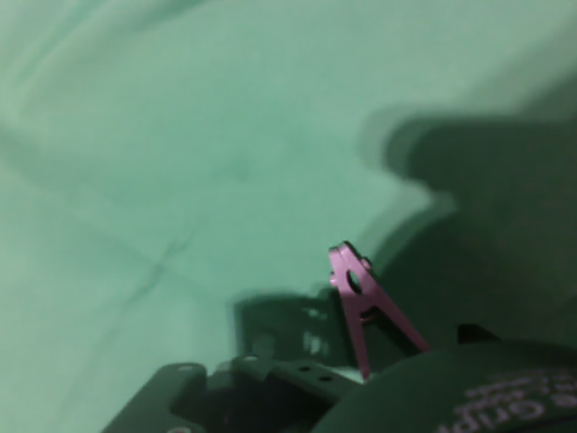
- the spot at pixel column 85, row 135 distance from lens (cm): 22.5
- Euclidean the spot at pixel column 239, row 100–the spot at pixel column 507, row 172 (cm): 11.3
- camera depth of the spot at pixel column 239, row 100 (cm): 22.3
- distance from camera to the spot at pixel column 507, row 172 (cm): 22.4
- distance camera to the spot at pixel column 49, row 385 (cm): 23.5
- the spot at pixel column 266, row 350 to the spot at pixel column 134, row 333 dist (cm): 5.7
